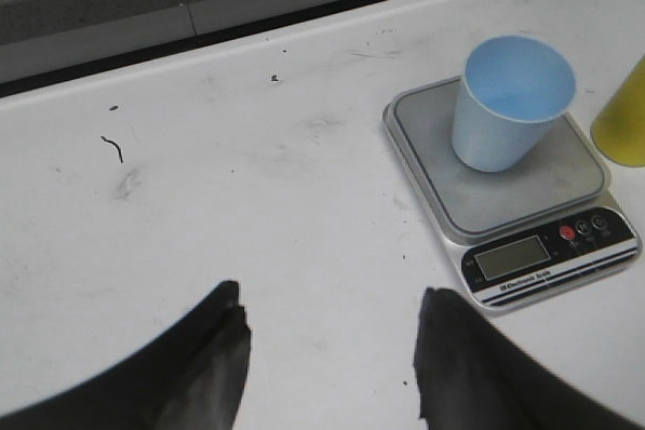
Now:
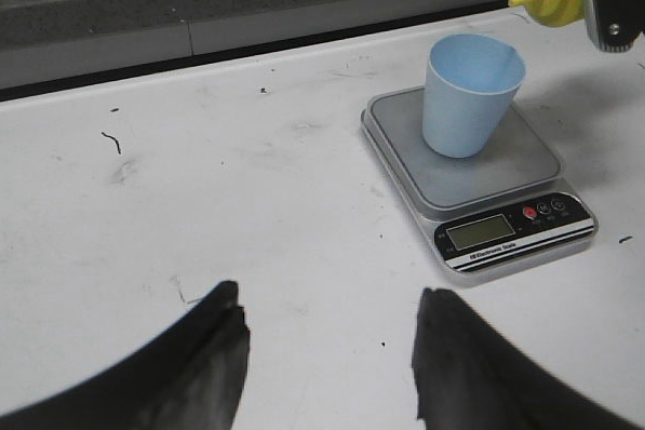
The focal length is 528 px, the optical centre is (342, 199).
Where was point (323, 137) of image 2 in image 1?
[341, 136]
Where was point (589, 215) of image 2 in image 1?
[632, 234]
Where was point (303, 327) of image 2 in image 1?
[322, 367]
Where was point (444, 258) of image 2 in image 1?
[472, 290]
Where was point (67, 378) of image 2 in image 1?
hidden
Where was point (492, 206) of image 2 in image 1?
[526, 227]
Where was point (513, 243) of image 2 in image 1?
[548, 271]
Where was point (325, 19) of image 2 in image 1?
out of view
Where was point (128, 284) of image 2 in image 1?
[139, 319]
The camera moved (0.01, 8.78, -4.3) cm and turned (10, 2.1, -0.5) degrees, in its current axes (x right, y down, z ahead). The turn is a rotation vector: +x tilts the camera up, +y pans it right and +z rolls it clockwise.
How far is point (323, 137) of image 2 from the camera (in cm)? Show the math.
Match in image 1: (341, 136)
Lens distortion: small
Without the rotation = (341, 136) rotated by (-10, -2.1, 0.5) degrees = (322, 228)
Shift in y = 228 − 137 = 91 px
Pixels from centre = 228 − 199 = 29 px
Depth = (focal length × move down − pixels from centre × move ahead) / shift = (528 × 8.78 − 29 × (-4.3)) / 91 = (4635.84 − (-124.7)) / 91 = 4760.54 / 91 = 52.3 cm
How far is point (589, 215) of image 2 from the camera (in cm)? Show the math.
Match in image 1: (632, 234)
Lens distortion: small
Without the rotation = (632, 234) rotated by (-10, -2.1, 0.5) degrees = (614, 330)
Shift in y = 330 − 215 = 115 px
Pixels from centre = 330 − 199 = 131 px
Depth = (focal length × move down − pixels from centre × move ahead) / shift = (528 × 8.78 − 131 × (-4.3)) / 115 = (4635.84 − (-563.3)) / 115 = 5199.14 / 115 = 45.2 cm
